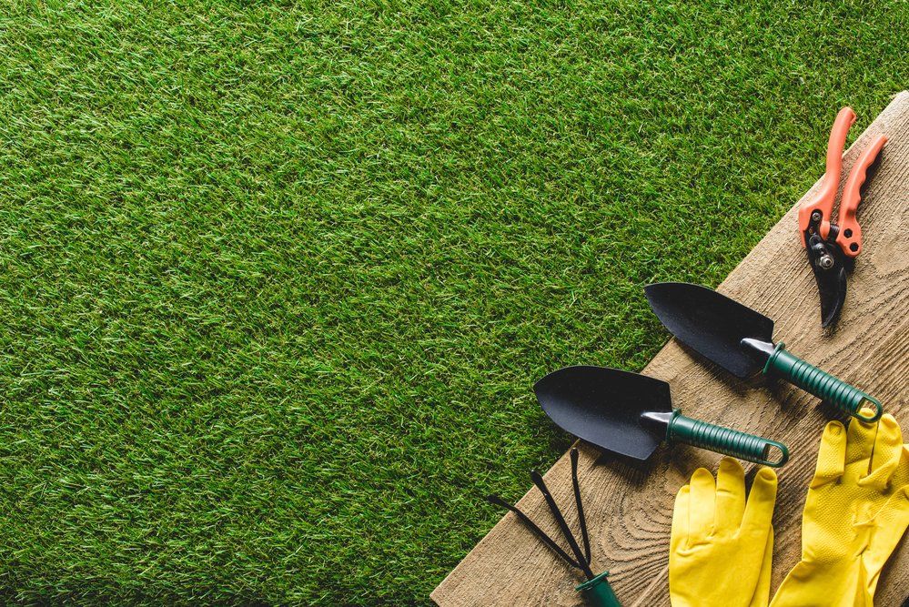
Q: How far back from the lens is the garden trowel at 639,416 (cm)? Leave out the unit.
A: 74.2
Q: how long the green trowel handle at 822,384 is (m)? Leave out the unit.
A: 0.109
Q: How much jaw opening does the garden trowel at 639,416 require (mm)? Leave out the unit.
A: 78
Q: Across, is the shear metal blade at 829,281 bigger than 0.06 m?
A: no
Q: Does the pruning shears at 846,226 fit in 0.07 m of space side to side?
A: yes
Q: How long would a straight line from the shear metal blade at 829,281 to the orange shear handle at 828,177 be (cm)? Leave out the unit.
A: 10.1
